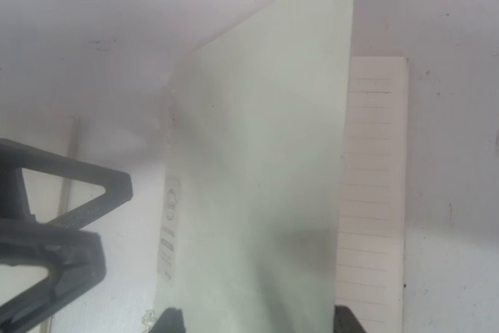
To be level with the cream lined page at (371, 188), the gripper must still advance 3 in.
